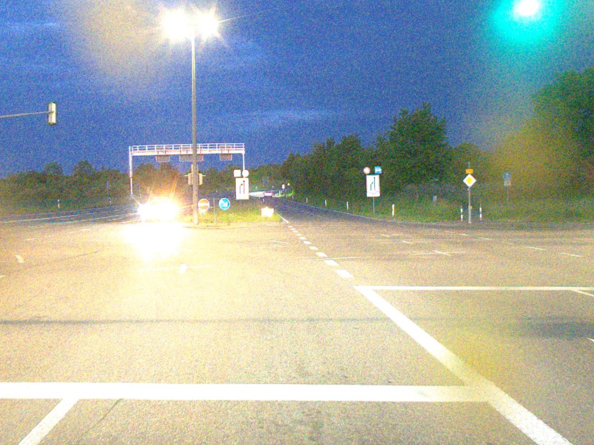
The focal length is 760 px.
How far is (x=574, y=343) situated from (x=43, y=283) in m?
9.59

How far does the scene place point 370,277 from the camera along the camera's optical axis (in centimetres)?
1553

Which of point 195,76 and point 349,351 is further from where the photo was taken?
point 195,76

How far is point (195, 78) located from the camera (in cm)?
4342

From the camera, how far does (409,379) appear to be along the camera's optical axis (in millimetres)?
6709

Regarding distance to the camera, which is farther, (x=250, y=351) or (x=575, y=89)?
(x=575, y=89)

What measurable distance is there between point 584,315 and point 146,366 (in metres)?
6.43

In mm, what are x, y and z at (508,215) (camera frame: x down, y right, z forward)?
(-473, 13899, 50104)

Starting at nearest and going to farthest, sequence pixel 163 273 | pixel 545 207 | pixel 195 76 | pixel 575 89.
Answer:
pixel 163 273 < pixel 195 76 < pixel 545 207 < pixel 575 89

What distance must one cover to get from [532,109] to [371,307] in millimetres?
52758

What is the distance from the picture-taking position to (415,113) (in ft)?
236

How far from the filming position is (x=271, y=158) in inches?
2924

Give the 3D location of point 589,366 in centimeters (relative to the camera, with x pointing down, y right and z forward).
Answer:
(130, 276, 727)

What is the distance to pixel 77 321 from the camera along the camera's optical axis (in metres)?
9.66

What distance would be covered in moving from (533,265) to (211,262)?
7.92m

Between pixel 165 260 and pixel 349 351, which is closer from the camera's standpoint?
pixel 349 351

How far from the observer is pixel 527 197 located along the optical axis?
60619 mm

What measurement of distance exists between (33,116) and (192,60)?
9586mm

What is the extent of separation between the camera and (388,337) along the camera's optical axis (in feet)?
28.4

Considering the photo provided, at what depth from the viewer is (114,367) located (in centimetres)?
708

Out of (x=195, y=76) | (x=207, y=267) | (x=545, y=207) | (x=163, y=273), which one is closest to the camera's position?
(x=163, y=273)

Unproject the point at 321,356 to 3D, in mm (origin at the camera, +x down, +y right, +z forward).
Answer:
(1274, 246, 7602)

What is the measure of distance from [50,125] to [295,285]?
108 feet
